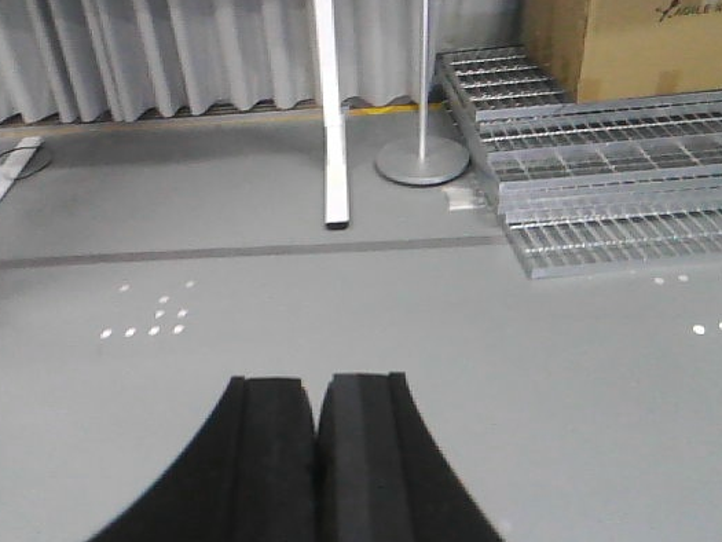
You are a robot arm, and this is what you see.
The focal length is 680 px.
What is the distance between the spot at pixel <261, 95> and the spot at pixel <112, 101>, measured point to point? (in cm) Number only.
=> 51
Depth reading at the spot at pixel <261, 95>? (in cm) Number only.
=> 235
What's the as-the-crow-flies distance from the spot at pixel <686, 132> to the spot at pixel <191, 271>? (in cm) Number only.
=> 130
